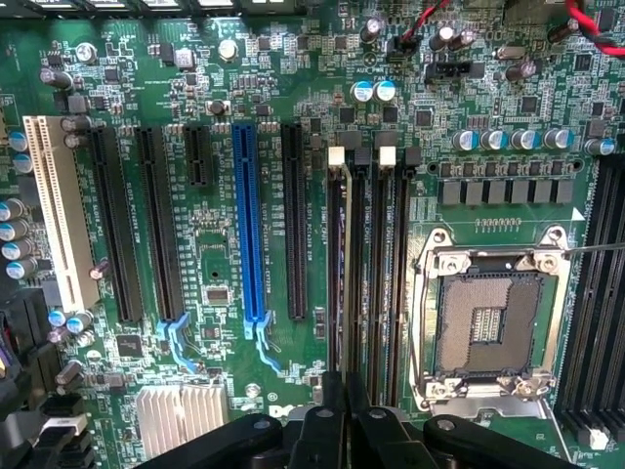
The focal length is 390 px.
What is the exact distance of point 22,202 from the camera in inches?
6.74

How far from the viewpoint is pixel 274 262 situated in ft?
0.606

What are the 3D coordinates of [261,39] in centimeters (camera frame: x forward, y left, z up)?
(15.7, 2.1, 8.2)

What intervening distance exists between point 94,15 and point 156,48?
27 millimetres

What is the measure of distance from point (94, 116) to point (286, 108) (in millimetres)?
83

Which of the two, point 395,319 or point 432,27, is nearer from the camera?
point 432,27

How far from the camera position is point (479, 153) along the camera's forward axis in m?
0.171

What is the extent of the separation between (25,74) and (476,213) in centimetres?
20.6

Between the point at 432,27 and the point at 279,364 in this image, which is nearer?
the point at 432,27

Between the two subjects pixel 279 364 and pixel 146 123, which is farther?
pixel 279 364

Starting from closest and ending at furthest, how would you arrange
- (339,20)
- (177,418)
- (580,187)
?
(339,20), (580,187), (177,418)

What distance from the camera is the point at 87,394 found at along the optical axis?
8.01 inches

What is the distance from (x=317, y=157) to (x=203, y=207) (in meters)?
0.057

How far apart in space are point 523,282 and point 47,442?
249 mm

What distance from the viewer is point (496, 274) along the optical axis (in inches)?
7.32

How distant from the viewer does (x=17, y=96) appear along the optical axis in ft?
0.531

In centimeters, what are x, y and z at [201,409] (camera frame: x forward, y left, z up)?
(19.8, 5.7, -8.8)

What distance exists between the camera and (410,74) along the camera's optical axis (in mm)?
162

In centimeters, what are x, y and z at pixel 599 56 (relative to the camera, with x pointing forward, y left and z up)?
(16.1, -12.2, 7.8)

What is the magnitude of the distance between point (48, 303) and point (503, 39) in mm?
238

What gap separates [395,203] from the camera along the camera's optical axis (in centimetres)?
17.6

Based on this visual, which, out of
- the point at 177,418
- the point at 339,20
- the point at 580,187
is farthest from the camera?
the point at 177,418

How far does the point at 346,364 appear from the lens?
19.7 centimetres
